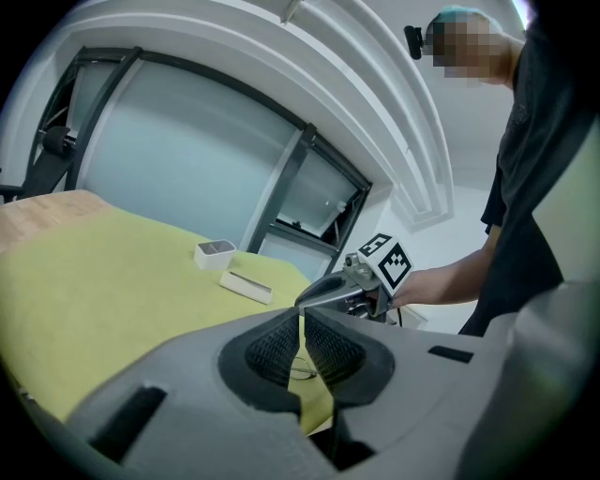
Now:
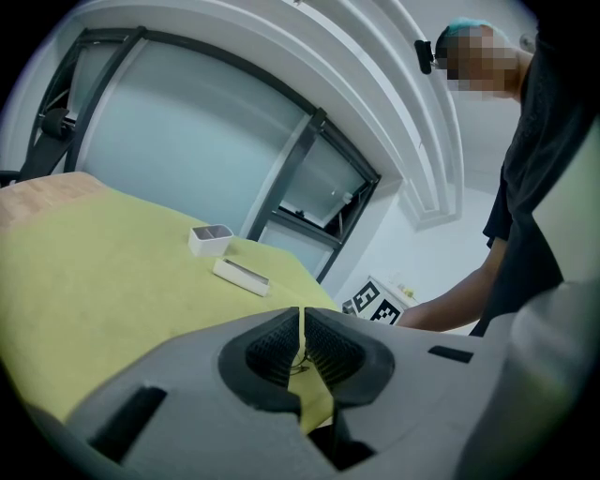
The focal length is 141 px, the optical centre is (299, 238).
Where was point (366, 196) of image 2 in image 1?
[359, 203]
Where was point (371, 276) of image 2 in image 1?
hidden
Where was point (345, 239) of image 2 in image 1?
[342, 246]
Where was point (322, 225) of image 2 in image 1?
[319, 234]
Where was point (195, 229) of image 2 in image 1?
[200, 245]
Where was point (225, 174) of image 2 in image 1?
[223, 191]
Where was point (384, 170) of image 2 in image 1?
[375, 177]
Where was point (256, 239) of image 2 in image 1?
[256, 252]
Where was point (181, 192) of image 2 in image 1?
[181, 209]
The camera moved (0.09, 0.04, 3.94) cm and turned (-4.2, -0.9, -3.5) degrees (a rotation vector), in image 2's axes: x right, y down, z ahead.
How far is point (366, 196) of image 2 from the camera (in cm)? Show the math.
Same point in image 1: (359, 203)
Lens distortion: small
Corrected for the turn = (359, 203) rotated by (4.2, 0.9, 3.5) degrees = (365, 195)
Shift in x = 365 - 366 = -1 px, too small to triangulate
Depth ≈ 140.4 cm
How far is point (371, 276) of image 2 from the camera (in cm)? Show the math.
Same point in image 1: hidden, so can't triangulate
Depth ≈ 151.9 cm
